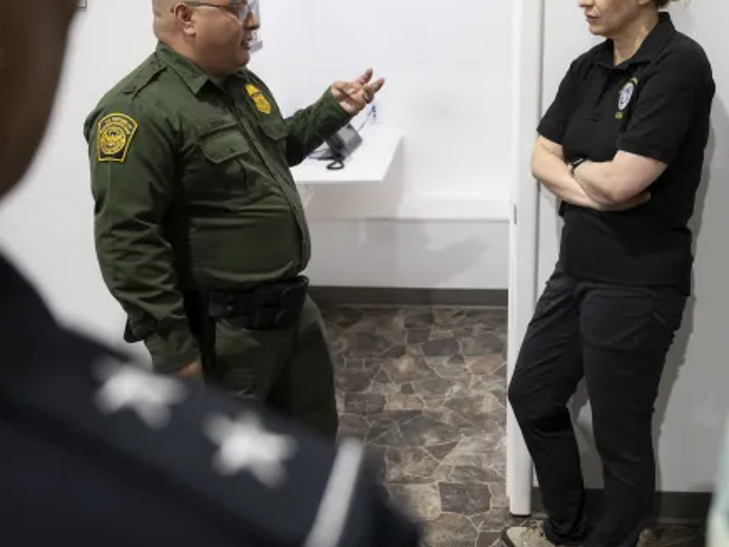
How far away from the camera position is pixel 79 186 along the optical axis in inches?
97.3

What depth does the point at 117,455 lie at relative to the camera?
1.10 feet

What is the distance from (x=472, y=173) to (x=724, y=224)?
1860 millimetres

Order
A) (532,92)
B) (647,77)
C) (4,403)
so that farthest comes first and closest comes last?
(532,92) > (647,77) > (4,403)

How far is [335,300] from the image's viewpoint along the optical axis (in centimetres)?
415

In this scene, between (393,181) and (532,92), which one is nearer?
(532,92)

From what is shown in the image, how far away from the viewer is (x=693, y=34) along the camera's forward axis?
196 cm

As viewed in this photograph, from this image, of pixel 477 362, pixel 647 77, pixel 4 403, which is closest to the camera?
pixel 4 403

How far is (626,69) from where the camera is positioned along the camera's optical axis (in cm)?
183

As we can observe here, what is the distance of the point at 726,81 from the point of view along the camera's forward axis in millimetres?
2006

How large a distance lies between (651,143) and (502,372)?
1821mm

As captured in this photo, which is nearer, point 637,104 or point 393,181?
point 637,104

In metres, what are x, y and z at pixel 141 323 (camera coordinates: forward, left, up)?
(1.92, 0.50, -0.11)

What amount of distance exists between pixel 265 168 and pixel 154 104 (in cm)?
31

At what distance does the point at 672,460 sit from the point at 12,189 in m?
2.27

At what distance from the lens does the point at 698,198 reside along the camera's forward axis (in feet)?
6.92

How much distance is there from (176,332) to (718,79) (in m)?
1.41

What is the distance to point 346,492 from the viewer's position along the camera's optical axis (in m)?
0.37

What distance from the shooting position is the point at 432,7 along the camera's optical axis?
3.65m

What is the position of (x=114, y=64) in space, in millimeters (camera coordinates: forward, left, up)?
(2413, 708, 593)

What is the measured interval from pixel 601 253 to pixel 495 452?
45.4 inches

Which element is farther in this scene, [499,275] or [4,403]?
[499,275]

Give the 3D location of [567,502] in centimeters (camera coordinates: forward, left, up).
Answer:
(224, -53, -60)
